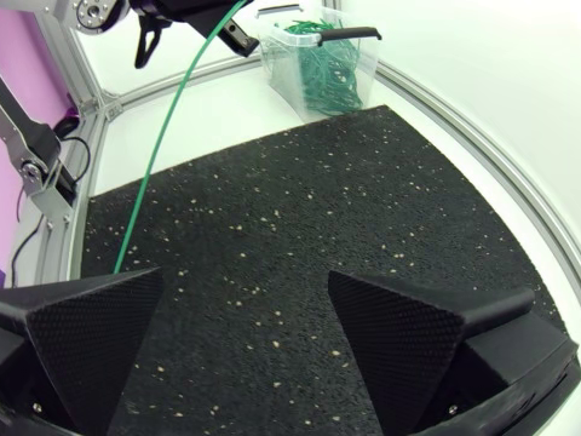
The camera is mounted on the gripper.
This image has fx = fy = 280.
Of point (41, 137) and point (316, 139), nearest the camera position is point (41, 137).
Of point (406, 62) and point (72, 389), the one farther from the camera is point (406, 62).
Point (329, 82) has a depth from the camera of 42.5 centimeters.
In camera coordinates, point (97, 290) has a depth of 5.6 centimeters.
The range from the camera to point (236, 46) is 20.6 centimeters.
A straight line from point (316, 139) to point (329, 82) would be 10.5 centimeters long.
